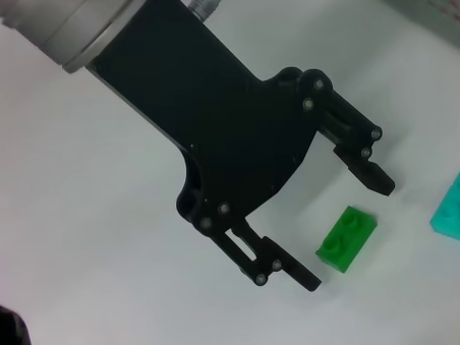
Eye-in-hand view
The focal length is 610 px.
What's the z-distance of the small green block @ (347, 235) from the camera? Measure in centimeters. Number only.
31.1
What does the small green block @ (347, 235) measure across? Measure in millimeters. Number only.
17
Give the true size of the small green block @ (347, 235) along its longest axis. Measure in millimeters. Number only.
32
